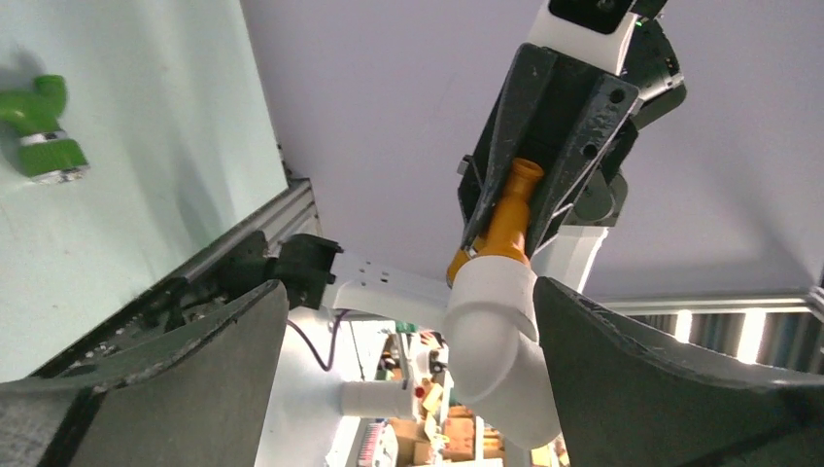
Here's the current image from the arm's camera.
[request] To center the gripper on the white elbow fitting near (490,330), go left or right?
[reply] Pretty sure it's right.
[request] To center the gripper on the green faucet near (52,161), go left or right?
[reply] Pretty sure it's left.
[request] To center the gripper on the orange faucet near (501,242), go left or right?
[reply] Pretty sure it's right.
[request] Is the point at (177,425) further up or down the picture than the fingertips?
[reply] In the picture, the point at (177,425) appears further down.
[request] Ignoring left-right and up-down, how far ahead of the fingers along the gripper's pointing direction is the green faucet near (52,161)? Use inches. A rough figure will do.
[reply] About 6 inches, forward only.
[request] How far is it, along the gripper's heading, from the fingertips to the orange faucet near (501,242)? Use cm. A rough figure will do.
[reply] 4 centimeters more.
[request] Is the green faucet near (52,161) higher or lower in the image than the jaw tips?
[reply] In the image, the green faucet near (52,161) appears higher than the jaw tips.
